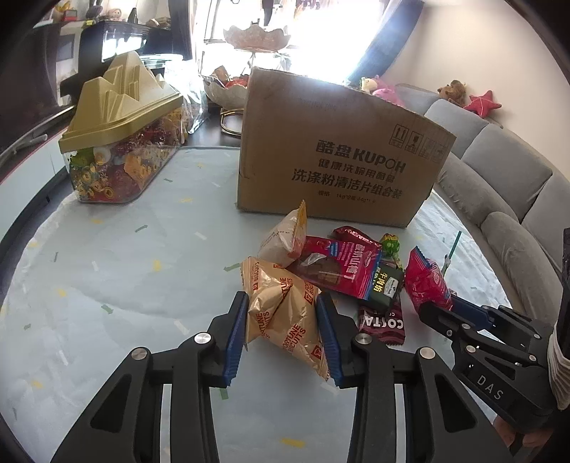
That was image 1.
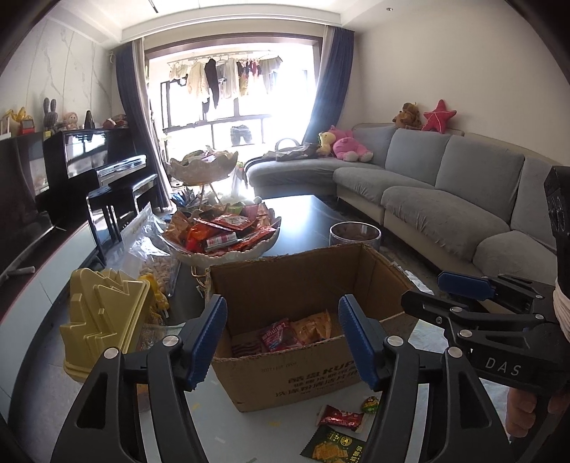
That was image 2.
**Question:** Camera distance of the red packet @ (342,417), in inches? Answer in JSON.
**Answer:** {"result_in": 7.7}

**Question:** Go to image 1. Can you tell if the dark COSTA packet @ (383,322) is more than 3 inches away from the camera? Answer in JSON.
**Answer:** {"result": true}

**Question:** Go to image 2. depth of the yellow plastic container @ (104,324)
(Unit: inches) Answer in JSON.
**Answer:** {"result_in": 7.7}

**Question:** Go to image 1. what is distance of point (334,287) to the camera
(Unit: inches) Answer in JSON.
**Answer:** {"result_in": 6.4}

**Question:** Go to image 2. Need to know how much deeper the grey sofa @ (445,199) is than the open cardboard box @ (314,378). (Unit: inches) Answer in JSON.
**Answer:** {"result_in": 29.7}

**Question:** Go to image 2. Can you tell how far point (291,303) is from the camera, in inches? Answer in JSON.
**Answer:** {"result_in": 13.0}

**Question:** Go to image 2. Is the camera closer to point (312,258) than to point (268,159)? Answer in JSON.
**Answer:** {"result": true}

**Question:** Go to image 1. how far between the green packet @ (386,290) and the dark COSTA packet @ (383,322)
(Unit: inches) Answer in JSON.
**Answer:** {"result_in": 1.1}

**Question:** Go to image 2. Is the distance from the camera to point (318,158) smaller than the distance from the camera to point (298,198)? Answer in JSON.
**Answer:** {"result": false}

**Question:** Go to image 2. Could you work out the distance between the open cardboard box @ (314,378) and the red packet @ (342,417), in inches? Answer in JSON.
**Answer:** {"result_in": 3.2}

